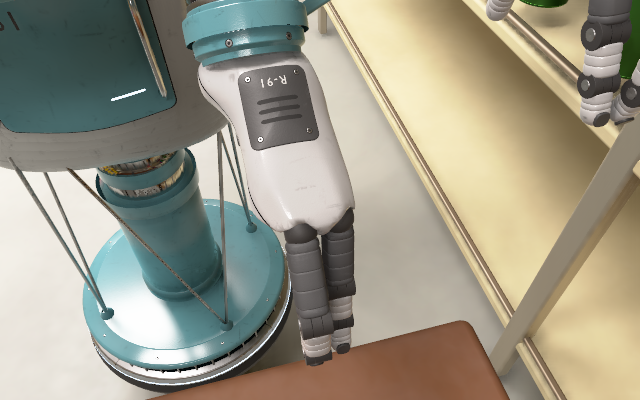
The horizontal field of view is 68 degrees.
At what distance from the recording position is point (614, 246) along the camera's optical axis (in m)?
1.194

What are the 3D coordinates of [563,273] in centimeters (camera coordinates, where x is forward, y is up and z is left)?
(83.1, -12.8, -42.3)

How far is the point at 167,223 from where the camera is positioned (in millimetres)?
845

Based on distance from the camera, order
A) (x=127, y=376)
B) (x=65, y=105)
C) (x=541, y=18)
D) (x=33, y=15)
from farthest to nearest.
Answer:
(x=127, y=376)
(x=541, y=18)
(x=65, y=105)
(x=33, y=15)

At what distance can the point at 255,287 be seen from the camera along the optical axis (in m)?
1.040

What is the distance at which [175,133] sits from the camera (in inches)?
24.79

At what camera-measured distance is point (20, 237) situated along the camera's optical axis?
4.863ft

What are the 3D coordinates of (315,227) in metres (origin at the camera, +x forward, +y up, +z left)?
(0.234, -0.013, 0.002)

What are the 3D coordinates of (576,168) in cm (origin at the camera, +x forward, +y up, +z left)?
(138.0, 9.1, -74.0)

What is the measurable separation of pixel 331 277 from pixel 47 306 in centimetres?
132.9

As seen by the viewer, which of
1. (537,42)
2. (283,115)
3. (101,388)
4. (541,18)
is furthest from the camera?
(101,388)

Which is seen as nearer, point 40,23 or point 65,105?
point 40,23

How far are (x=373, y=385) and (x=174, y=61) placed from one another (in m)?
0.412

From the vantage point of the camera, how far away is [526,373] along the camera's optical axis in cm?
117.9

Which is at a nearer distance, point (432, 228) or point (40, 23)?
point (40, 23)

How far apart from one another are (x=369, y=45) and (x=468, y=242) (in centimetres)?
97.9

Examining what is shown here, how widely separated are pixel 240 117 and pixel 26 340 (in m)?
1.312

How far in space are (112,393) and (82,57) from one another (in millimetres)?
935

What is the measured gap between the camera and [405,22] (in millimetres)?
1960

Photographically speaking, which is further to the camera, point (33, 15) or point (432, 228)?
point (432, 228)

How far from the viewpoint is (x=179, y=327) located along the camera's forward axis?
0.978 m

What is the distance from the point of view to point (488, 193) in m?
1.319

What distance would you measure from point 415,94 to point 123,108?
1.225 m
